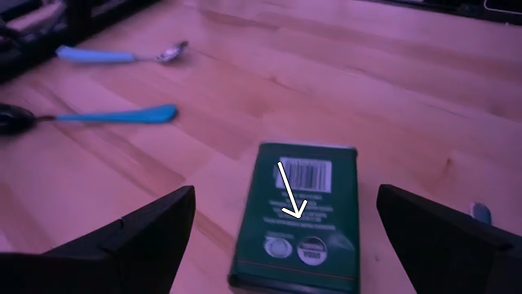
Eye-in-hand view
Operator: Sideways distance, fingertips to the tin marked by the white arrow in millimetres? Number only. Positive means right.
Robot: 7
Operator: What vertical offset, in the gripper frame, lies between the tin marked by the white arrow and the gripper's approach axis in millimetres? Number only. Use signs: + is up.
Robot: -20
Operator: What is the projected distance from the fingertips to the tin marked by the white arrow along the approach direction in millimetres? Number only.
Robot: 14
